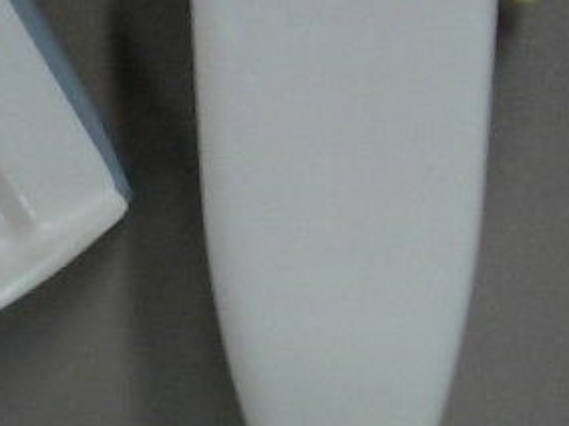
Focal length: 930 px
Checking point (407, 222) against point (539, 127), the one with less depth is point (407, 222).
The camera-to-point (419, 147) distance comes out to 11.0 centimeters.
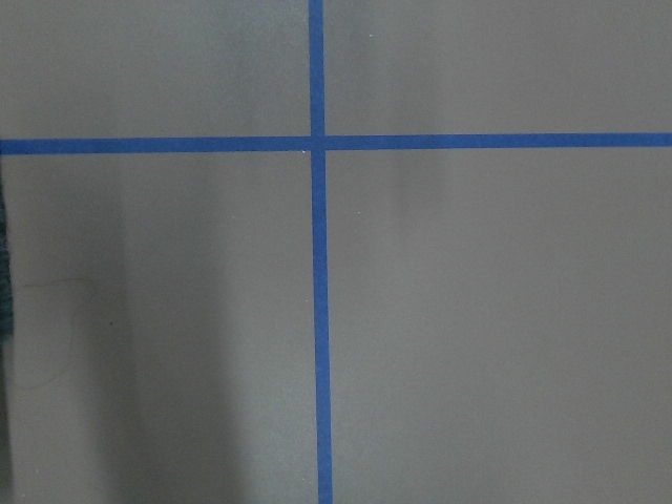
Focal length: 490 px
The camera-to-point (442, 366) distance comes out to 34.4 centimeters.
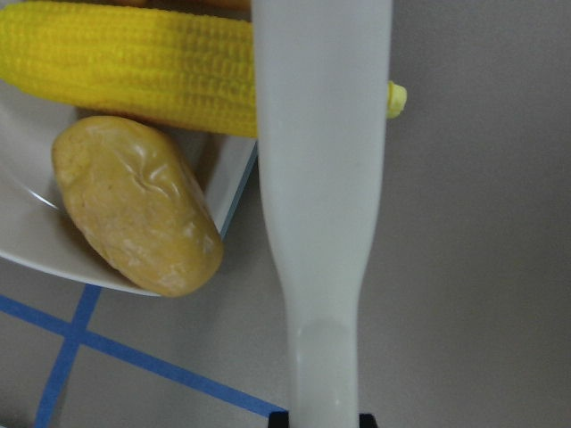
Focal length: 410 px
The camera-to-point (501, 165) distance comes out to 24.3 centimeters.
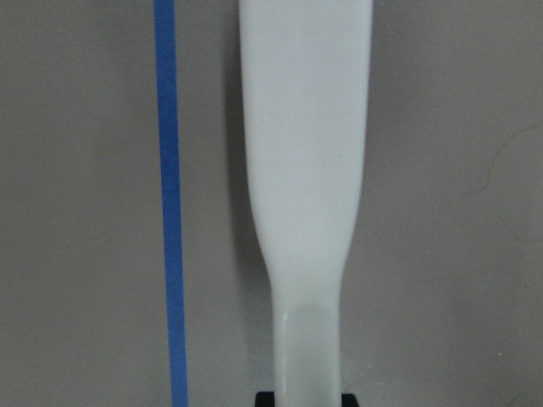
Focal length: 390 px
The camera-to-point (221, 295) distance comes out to 22.8 centimeters.
